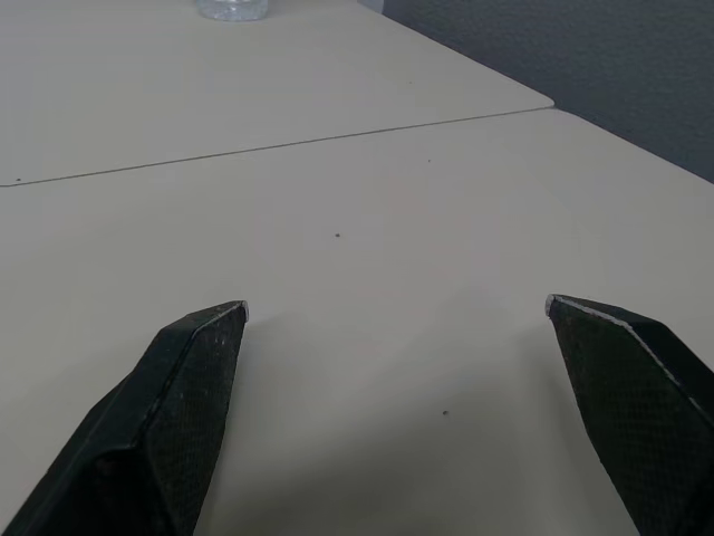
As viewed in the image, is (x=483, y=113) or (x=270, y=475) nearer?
(x=270, y=475)

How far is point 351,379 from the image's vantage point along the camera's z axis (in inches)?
4.27

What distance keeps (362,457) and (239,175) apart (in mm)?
124

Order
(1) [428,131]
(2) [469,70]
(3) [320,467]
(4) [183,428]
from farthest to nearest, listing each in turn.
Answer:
1. (2) [469,70]
2. (1) [428,131]
3. (3) [320,467]
4. (4) [183,428]

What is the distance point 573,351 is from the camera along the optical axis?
9.0 cm

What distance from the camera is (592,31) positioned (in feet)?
1.25

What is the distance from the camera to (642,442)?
0.07 metres

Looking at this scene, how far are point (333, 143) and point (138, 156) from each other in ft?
0.28

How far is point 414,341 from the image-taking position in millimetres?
119

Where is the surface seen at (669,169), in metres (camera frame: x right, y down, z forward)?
(0.169, -0.055, 0.233)

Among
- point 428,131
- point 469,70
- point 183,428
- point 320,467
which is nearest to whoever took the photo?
point 183,428

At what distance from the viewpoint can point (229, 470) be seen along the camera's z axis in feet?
0.29

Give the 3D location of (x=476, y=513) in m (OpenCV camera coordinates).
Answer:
(0.024, 0.049, 0.087)

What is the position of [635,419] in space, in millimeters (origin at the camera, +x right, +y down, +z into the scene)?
(45, 24, 70)

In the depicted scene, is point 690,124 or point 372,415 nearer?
point 372,415

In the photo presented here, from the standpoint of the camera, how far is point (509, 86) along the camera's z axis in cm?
31.5

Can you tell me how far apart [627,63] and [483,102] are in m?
0.19

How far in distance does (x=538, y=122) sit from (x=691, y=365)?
0.23 meters

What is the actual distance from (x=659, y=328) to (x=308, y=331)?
79mm

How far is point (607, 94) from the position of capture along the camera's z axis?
1.286ft

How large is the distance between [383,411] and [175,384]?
0.173 feet

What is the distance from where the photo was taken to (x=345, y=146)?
20.5 cm

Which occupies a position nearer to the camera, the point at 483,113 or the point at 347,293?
the point at 347,293
